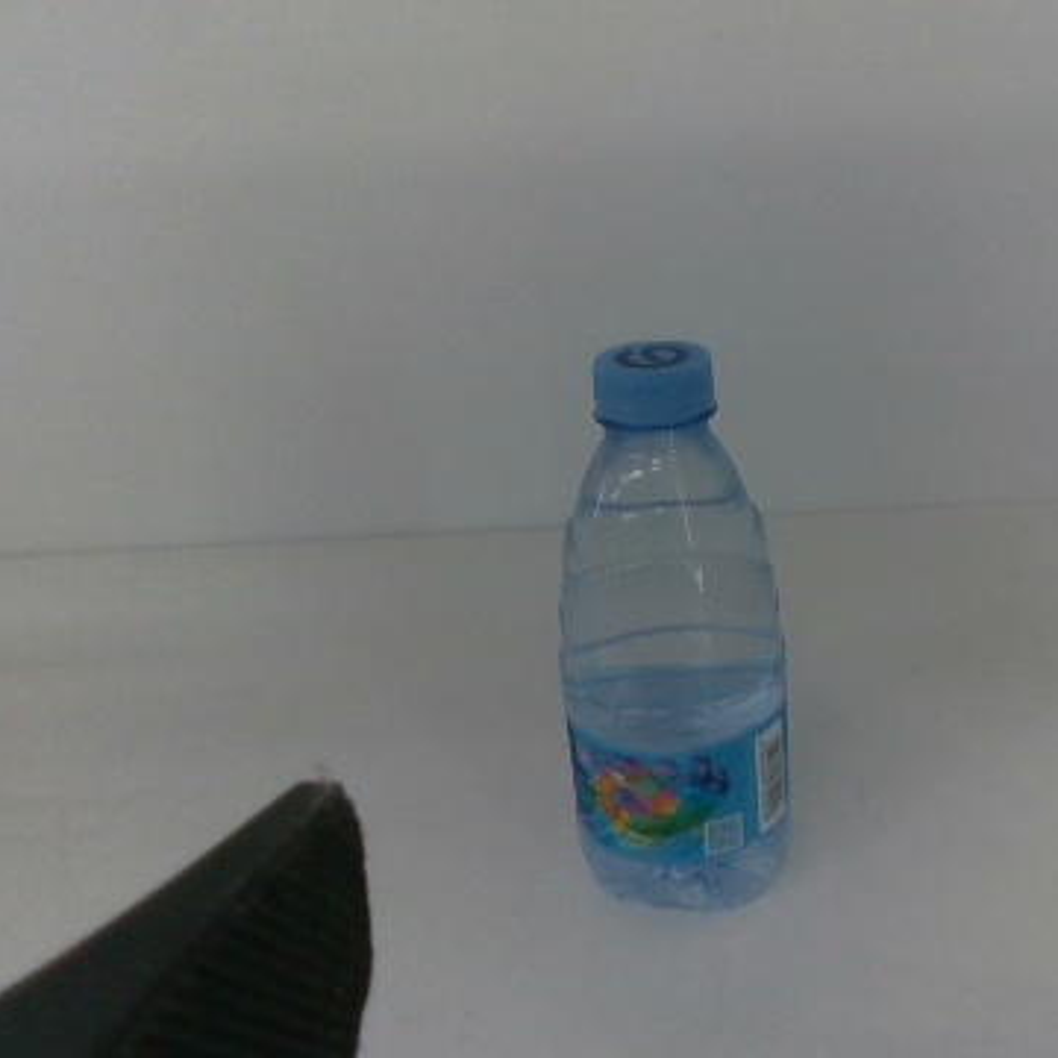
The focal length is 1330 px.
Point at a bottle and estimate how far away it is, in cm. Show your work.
Position in the image: (671, 586)
Edge pixels: (643, 345), (695, 907)
Apparent span = sqrt((695 - 643)**2 + (907 - 345)**2) = 564 px
Actual span ~ 16.6 cm
Depth = focal length * actual span / apparent span = 1330 * 16.6 / 564 = 39.1 cm
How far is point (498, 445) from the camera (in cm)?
65.2
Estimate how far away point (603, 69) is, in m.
0.57
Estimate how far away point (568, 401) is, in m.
0.64
